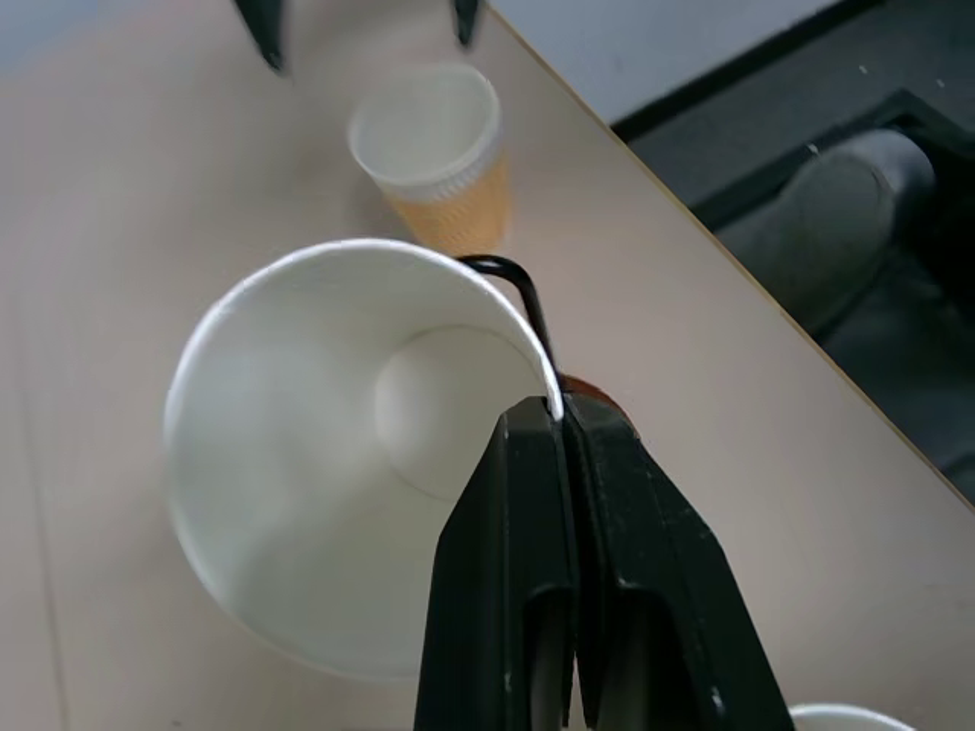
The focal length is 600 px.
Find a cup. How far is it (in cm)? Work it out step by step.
Location: (424, 136)
Opposite edges: (366, 170), (503, 153)
Size in the image = √((503 − 366)² + (170 − 153)²) = 138 px
True size ≈ 6.5 cm
Depth = focal length × true size / size in the image = 600 × 6.5 / 138 = 28.3 cm
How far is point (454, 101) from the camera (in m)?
0.294
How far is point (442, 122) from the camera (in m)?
0.302
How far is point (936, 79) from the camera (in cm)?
102.9
